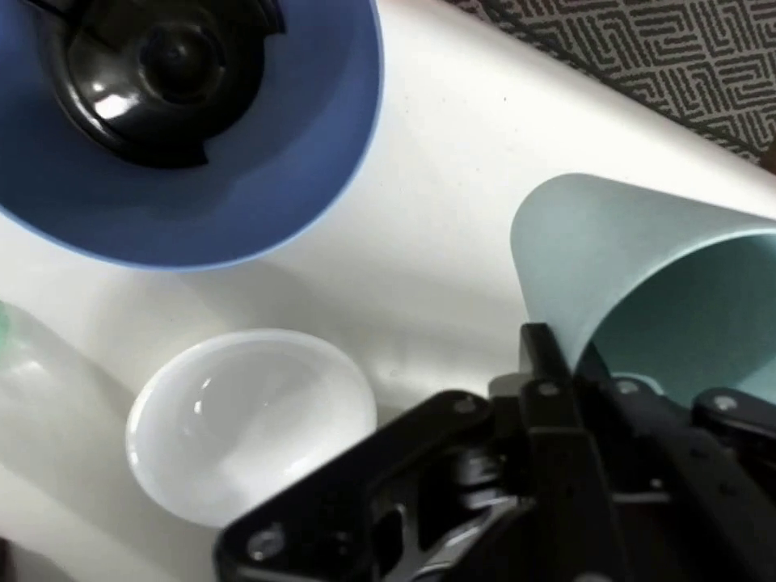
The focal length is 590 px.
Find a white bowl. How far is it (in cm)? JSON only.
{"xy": [250, 421], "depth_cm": 37.7}
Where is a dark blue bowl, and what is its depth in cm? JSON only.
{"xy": [314, 161], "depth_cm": 29.3}
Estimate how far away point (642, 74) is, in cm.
147.0
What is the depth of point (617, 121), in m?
0.376
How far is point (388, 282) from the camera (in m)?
0.374
